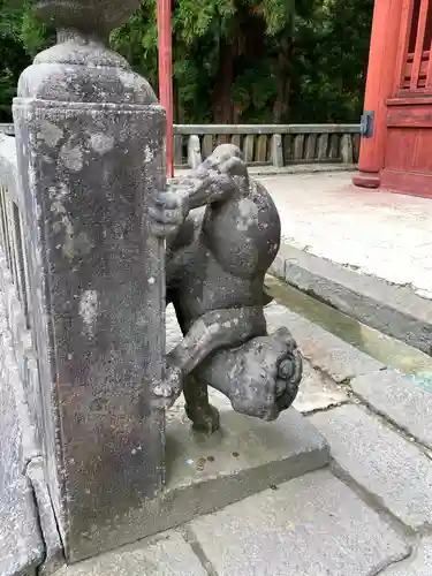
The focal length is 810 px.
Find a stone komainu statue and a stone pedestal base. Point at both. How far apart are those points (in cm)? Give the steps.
Stone komainu statue: pixel (224, 294), depth ≈ 176.6 cm
Stone pedestal base: pixel (218, 471), depth ≈ 181.7 cm
Difference in the image plane ≈ 39.9 cm
Depth difference = 181.7 - 176.6 = 5.1 cm
Straight-line distance = sqrt(difference in the image plane^2 + depth difference^2) = sqrt(39.9^2 + 5.1^2) = 40.2 cm
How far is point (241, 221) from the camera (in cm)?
170.3
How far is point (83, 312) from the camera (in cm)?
159.0
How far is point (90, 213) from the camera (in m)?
1.553
